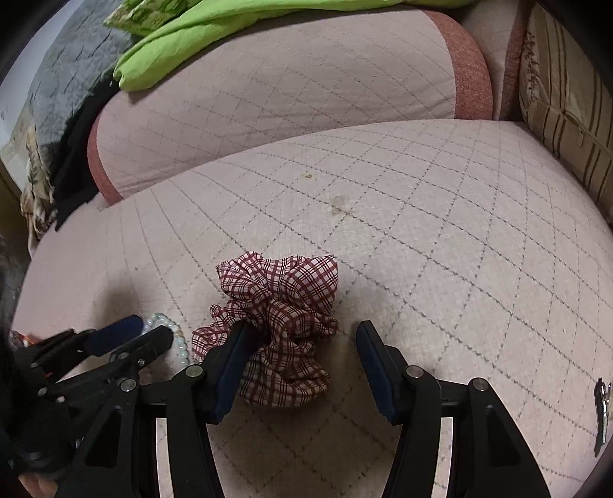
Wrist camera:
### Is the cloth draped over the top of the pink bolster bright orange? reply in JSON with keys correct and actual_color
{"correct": false, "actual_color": "bright green"}

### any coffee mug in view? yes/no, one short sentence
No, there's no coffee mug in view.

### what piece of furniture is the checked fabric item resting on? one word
Bed

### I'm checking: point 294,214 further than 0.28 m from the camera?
no

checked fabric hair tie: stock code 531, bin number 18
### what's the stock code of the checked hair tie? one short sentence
The checked hair tie's stock code is 531.

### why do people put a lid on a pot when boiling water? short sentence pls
A lid traps heat so the water boils faster.

